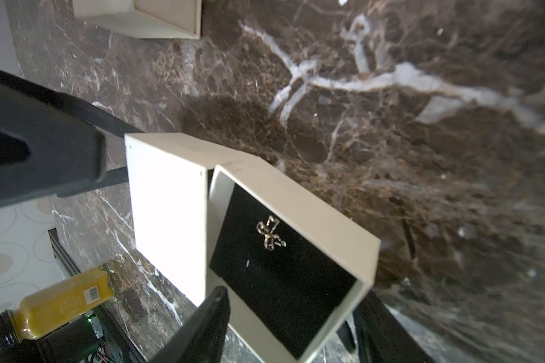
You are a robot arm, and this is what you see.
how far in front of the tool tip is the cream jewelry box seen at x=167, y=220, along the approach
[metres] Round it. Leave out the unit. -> 0.03
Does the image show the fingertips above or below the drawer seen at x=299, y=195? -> below
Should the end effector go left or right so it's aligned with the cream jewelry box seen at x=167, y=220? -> left
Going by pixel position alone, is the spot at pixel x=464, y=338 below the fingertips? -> yes
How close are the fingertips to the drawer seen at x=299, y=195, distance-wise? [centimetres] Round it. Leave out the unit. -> 4
